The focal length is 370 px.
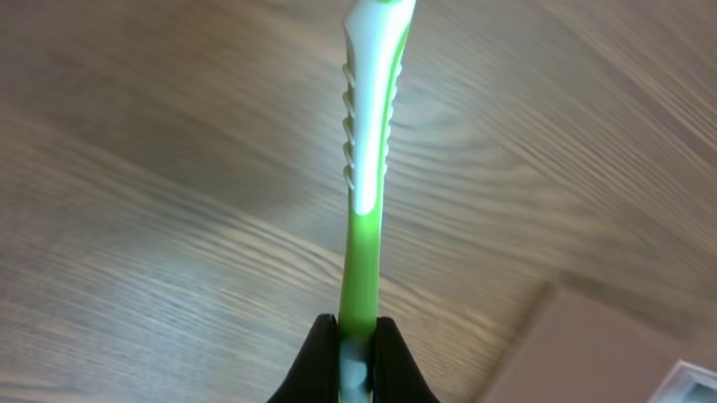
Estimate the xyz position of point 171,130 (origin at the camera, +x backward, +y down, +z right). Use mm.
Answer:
(-211, -42, -110)

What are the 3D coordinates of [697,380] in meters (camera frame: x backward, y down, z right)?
(-0.216, 0.106, 0.202)

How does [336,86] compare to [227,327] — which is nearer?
[336,86]

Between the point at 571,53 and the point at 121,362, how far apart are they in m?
0.376

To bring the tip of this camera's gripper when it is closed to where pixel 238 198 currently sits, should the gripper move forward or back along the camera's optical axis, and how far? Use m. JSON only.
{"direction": "forward", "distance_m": 0.135}

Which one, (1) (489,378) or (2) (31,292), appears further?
(1) (489,378)

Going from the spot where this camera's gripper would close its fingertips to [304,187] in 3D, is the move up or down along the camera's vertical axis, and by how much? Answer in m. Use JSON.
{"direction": "up", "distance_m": 0.044}

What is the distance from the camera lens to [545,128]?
0.262 m

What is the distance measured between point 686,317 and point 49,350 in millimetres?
534

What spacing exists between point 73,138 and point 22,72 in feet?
0.125

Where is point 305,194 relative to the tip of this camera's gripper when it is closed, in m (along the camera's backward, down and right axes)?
(-0.144, -0.039, -0.035)

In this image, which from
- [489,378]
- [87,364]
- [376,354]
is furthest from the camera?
[489,378]

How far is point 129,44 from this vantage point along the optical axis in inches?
7.69

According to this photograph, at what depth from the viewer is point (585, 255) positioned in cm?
30.4

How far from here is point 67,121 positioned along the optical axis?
20.0 centimetres

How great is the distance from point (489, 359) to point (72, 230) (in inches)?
12.77

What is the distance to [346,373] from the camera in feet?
0.269

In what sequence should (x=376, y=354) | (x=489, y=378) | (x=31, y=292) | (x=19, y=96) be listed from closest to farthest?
(x=376, y=354)
(x=19, y=96)
(x=31, y=292)
(x=489, y=378)

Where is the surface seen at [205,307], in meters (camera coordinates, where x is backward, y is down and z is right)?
(-0.247, 0.071, -0.106)

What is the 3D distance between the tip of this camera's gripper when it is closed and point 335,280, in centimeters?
16.9

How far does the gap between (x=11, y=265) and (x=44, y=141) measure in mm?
80

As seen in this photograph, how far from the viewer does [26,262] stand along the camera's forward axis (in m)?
0.216

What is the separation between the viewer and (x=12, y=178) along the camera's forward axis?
0.202 metres

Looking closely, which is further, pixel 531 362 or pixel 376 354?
pixel 531 362

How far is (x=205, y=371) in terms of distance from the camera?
0.261 metres

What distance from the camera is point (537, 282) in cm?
30.1

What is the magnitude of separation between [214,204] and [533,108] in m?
0.226
